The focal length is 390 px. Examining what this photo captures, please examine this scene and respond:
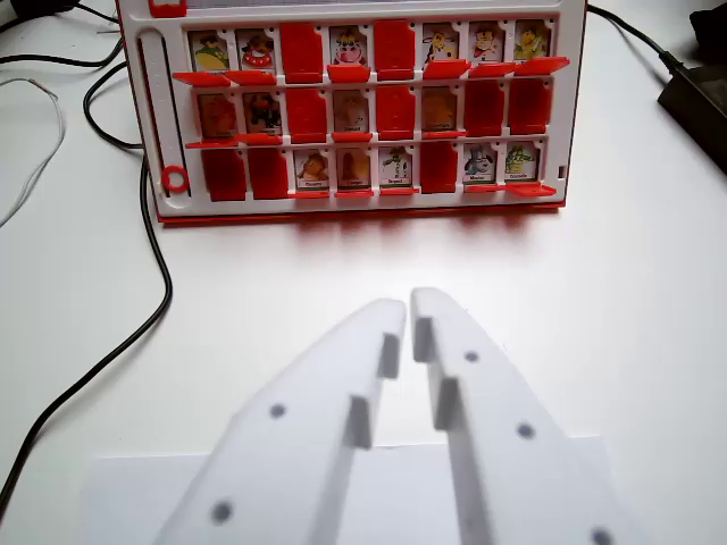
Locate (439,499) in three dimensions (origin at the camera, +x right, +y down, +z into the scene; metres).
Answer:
(0.038, 0.127, 0.211)

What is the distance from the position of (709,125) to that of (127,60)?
45.2 centimetres

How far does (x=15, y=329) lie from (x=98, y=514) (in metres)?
0.141

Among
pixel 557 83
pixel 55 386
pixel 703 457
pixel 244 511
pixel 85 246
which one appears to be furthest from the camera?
pixel 85 246

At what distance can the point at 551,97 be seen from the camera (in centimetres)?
27.4

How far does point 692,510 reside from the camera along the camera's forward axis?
205 mm

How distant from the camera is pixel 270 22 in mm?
264

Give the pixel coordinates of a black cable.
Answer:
(160,260)

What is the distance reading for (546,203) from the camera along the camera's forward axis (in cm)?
30.3

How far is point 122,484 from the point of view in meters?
0.216

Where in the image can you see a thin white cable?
[57,135]

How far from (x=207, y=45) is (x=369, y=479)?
0.968 ft

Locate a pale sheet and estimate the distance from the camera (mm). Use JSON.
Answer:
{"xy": [124, 499], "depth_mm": 212}

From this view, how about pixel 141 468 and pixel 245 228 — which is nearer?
pixel 141 468

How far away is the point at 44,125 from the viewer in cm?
36.8

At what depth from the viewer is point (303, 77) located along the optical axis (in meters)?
0.274

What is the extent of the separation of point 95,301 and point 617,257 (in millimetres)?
370

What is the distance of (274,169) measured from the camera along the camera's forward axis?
29.2cm

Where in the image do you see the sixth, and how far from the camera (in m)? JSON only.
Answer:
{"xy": [437, 167], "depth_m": 0.291}

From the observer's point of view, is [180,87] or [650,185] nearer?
[180,87]

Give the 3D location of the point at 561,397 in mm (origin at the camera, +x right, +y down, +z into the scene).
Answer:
(116, 83, 238)
